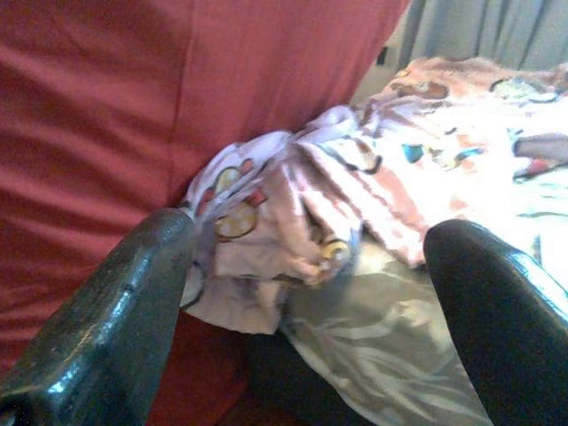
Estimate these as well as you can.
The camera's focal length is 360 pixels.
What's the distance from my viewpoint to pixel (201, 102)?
429mm

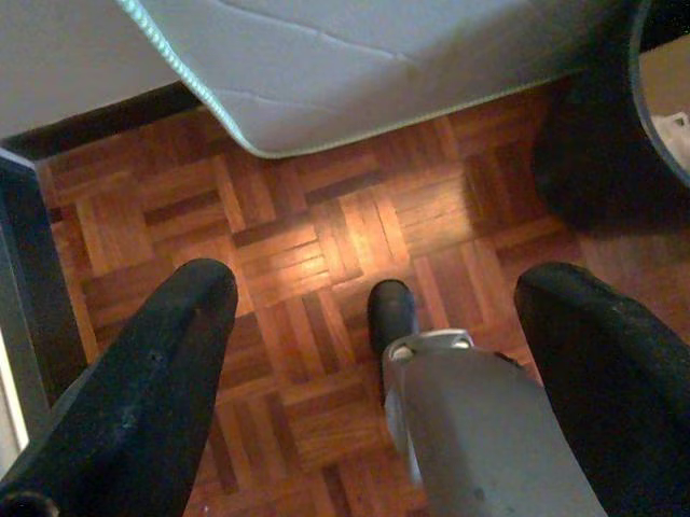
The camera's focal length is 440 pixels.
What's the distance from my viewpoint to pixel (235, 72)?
382mm

